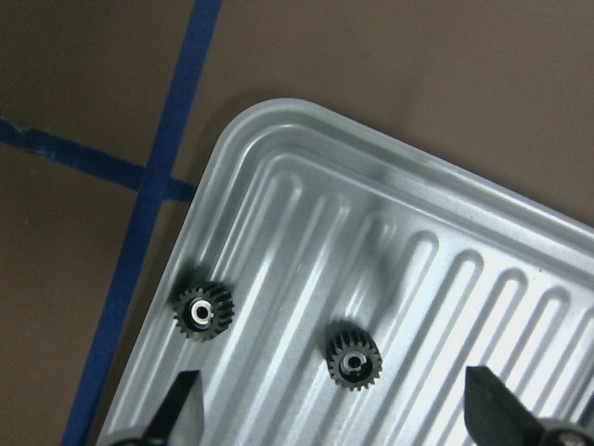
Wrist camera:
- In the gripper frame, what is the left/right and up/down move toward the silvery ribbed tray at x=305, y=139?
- 0.009 meters to the left, 0.089 meters up
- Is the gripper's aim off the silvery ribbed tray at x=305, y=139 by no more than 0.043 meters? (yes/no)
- no
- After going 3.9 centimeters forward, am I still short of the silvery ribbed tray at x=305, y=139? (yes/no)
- no
